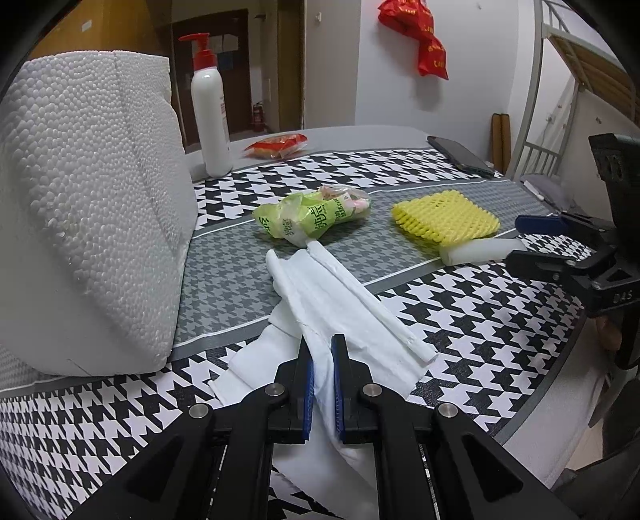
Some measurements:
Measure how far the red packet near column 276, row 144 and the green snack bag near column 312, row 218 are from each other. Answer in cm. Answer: Approx. 20.2 cm.
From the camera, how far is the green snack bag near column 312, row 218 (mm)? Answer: Approx. 164 mm.
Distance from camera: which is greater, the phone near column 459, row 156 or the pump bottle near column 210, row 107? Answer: The phone.
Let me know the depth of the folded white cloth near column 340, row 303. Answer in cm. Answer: Approx. 14.3 cm.
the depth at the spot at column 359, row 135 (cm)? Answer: Approx. 40.2 cm.
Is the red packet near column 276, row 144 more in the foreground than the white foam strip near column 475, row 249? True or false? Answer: False.
